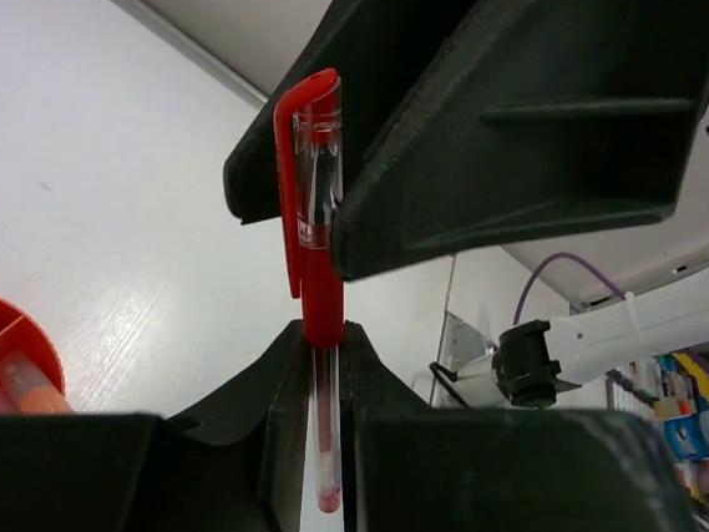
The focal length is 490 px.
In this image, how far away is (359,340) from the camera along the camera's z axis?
122 millimetres

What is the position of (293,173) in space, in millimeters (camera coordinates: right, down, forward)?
(-12, -19, 99)

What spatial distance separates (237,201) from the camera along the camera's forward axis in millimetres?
106

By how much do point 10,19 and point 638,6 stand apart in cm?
61.6

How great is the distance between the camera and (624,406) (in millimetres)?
836

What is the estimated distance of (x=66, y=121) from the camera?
1.607 feet

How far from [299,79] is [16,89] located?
1.659 feet

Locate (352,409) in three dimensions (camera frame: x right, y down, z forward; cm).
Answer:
(0.0, 2.4, 8.0)

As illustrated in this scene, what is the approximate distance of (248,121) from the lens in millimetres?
641

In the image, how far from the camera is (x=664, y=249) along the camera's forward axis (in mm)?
770

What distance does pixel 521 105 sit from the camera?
90mm

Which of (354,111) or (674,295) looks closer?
(354,111)

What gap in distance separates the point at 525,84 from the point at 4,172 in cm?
49.3

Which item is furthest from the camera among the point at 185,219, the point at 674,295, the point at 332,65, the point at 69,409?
the point at 185,219

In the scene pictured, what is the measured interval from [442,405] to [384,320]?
12.9cm

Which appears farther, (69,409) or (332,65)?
(69,409)

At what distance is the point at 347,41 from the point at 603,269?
2.749 ft

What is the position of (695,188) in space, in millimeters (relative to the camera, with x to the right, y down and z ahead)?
(475, -108, 684)

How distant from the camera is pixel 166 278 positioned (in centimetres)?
48.0

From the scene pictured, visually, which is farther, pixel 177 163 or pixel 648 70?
pixel 177 163

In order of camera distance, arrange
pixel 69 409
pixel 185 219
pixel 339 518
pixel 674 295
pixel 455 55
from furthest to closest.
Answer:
pixel 185 219, pixel 674 295, pixel 69 409, pixel 455 55, pixel 339 518

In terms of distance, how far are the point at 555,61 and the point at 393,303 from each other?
0.566 meters

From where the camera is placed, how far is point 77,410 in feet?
1.268
